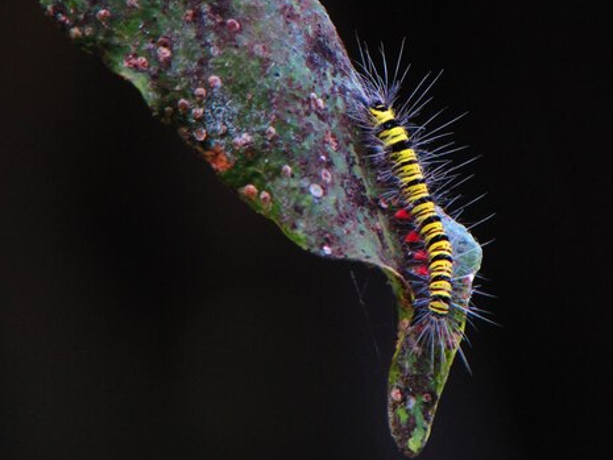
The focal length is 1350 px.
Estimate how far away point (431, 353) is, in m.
0.141
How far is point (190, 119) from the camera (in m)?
0.128
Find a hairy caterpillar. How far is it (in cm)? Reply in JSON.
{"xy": [414, 195], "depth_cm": 14.6}
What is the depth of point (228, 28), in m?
0.132
